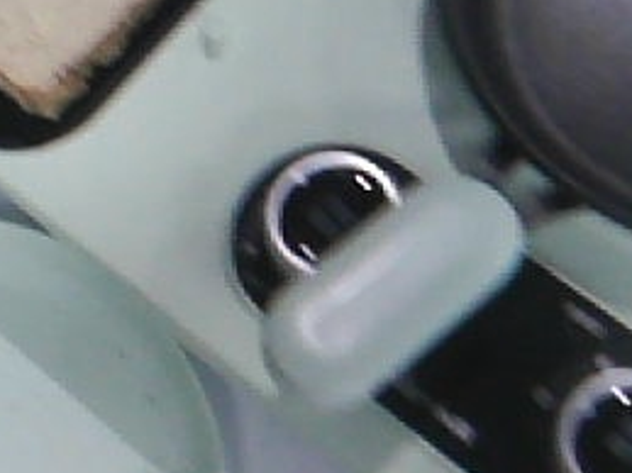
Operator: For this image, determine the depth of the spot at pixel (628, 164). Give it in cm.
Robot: 27.9 cm.
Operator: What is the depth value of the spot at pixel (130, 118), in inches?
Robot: 11.5 in.
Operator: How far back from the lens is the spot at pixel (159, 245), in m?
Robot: 0.282 m.
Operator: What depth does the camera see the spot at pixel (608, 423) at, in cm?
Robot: 25.6 cm.
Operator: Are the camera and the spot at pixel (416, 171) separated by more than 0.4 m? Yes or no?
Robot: No.
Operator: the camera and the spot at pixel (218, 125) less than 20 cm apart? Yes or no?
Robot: No.
